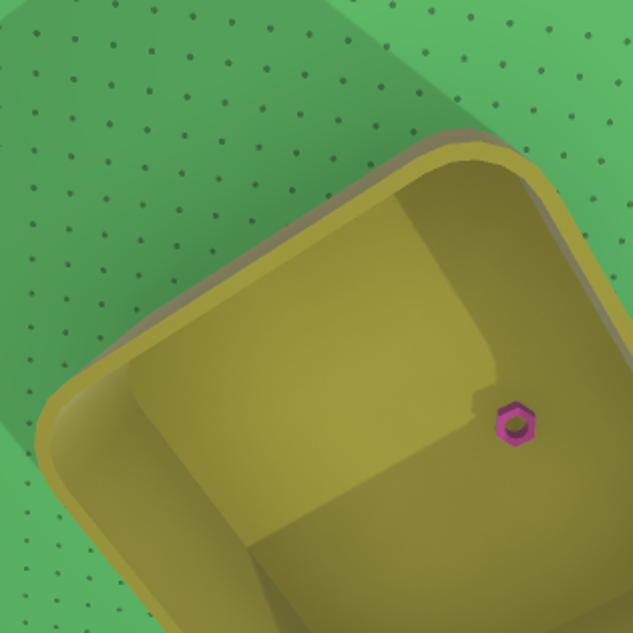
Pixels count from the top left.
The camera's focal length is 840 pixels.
The surface at 555,220 is less than 10 cm from camera, true? Yes or no?
Answer: no
Does the gap between the lens and the surface at 521,101 exceed 40 cm? Yes or no?
Answer: no
What's the depth to the bin at 400,505? [centimeters]
Answer: 22.8 cm
